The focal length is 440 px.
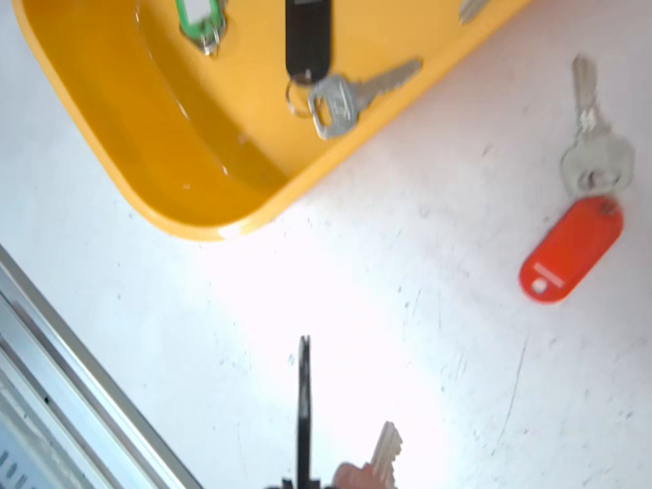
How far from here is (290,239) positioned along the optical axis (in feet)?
0.760

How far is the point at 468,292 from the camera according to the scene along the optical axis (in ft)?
0.691

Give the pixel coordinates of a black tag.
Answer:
(303, 407)

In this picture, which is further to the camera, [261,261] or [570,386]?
[261,261]

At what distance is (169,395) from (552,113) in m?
0.247

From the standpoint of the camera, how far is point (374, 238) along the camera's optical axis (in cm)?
21.9

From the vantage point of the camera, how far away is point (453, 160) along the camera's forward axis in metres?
0.206

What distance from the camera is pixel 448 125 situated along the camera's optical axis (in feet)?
0.671

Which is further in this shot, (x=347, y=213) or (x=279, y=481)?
(x=279, y=481)

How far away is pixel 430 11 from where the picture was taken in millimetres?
199

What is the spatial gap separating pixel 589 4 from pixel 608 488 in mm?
197

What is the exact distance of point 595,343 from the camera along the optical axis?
0.198 metres

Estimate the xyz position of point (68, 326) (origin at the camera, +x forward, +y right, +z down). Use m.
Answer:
(0.281, -0.169, 0.050)

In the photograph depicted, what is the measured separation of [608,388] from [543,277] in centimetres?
5.5

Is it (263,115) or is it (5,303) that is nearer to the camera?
(263,115)

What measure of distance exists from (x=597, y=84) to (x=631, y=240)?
0.062m

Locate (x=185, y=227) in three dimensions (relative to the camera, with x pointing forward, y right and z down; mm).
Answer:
(171, -55, -6)

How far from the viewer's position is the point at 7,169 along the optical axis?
280 mm
